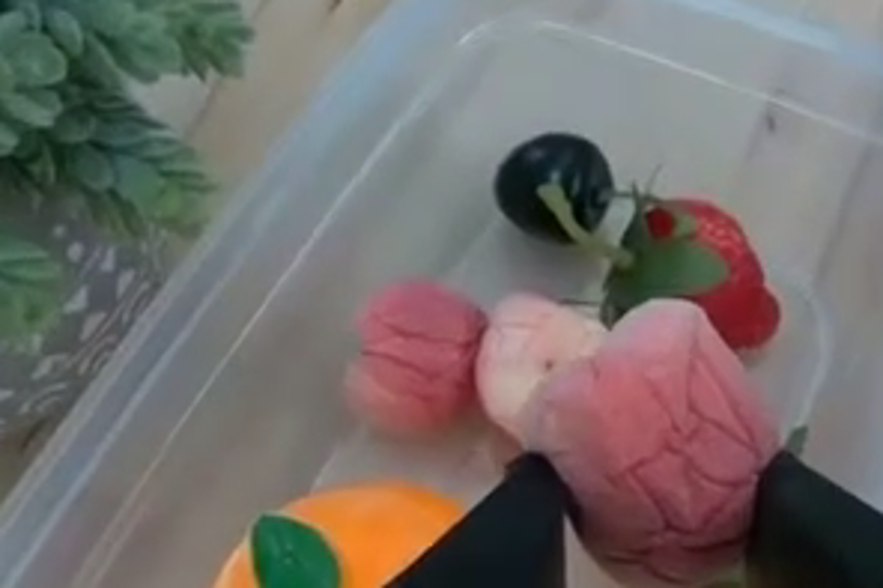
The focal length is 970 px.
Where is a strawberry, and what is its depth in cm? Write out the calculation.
Location: (687, 258)
Edge pixels: (618, 253), (764, 284)
Size in the image = sqrt((764 - 618)^2 + (284 - 253)^2) = 149 px
Physical size: about 2.9 cm
Distance from the camera = focal length * physical size / size in the image = 970 * 2.9 / 149 = 18.9 cm
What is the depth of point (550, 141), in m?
0.207
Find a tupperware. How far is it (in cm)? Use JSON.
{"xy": [866, 156], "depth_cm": 23.5}
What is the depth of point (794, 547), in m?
0.086
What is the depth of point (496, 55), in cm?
25.0
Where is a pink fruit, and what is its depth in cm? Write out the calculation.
Location: (648, 422)
Edge pixels: (601, 344), (727, 568)
Size in the image = sqrt((727 - 601)^2 + (568 - 344)^2) = 257 px
Physical size: about 2.7 cm
Distance from the camera = focal length * physical size / size in the image = 970 * 2.7 / 257 = 10.2 cm
